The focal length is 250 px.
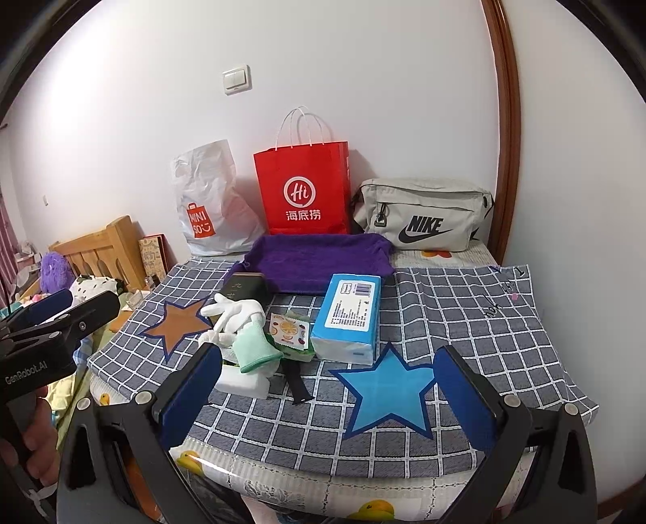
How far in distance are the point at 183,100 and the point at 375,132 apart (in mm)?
654

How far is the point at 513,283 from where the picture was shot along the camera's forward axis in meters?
0.474

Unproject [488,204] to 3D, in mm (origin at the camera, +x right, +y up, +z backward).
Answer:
(495, 216, -633)

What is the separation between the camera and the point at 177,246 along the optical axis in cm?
91.4

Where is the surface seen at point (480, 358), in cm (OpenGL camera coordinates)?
(24.3, -13.6, -32.9)

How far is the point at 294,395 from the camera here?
317 mm

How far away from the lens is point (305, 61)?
0.507 metres

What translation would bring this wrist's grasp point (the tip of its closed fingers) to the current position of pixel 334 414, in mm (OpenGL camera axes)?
(6, -150, -164)

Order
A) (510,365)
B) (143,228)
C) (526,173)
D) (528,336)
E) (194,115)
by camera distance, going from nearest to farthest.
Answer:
(510,365) → (528,336) → (526,173) → (194,115) → (143,228)

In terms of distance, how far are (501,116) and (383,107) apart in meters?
0.369

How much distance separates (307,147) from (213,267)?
404mm

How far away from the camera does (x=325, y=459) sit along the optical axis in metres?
0.236

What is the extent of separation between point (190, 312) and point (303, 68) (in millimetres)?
707

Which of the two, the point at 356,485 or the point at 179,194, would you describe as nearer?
the point at 356,485

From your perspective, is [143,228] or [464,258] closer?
[464,258]

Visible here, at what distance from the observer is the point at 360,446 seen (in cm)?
24.7

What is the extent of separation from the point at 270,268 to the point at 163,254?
2.132ft

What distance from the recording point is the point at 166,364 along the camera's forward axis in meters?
0.365

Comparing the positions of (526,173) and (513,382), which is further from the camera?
(526,173)

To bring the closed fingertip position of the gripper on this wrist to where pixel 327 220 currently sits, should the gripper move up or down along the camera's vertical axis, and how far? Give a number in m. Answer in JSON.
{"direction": "up", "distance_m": 0.178}

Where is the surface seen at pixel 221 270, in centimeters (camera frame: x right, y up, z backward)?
(-28.5, 1.0, -62.2)

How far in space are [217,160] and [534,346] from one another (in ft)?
2.597

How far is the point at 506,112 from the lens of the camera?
0.461 meters

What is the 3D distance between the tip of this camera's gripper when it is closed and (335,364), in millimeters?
257

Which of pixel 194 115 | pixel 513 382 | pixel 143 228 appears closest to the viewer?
pixel 513 382

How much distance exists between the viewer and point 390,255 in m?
0.618

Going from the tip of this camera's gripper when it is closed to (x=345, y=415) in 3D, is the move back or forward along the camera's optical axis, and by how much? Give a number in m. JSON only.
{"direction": "forward", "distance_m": 0.160}
